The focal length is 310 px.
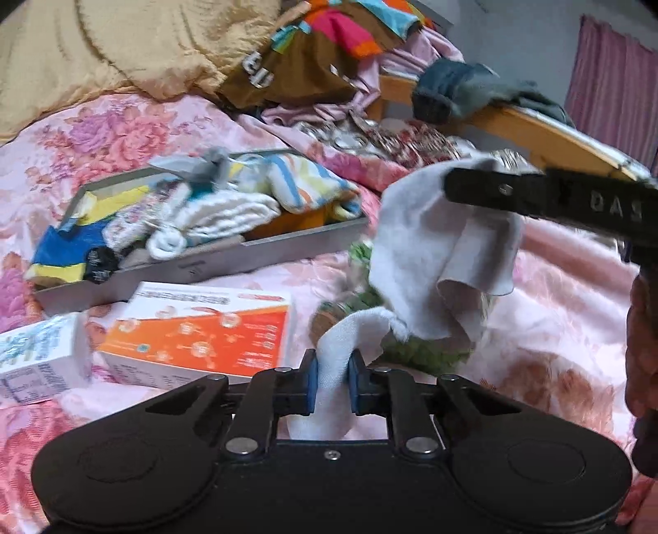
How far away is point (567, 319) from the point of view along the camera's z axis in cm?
25.6

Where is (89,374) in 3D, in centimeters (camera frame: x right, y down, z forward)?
(-17.7, 6.6, 16.3)

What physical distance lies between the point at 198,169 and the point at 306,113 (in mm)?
404

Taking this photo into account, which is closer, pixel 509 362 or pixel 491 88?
pixel 509 362

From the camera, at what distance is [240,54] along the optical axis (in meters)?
0.578

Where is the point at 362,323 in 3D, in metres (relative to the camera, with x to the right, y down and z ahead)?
(0.013, 0.019, 0.140)

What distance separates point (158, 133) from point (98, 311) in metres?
0.475

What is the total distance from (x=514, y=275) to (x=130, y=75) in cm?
84.3

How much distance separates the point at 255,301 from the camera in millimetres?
207

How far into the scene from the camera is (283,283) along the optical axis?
27.5 centimetres

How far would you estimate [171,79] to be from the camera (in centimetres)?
50.4

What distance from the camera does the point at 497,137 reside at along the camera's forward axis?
0.436 meters

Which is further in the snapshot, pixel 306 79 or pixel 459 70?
pixel 306 79

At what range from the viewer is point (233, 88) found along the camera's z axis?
1.871 ft

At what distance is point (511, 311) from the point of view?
26.0cm

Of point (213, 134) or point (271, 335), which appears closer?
point (271, 335)

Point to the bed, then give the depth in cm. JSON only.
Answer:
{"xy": [555, 288], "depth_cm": 27.2}

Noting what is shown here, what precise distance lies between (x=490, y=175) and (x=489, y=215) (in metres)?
0.022

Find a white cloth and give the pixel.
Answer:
(444,255)
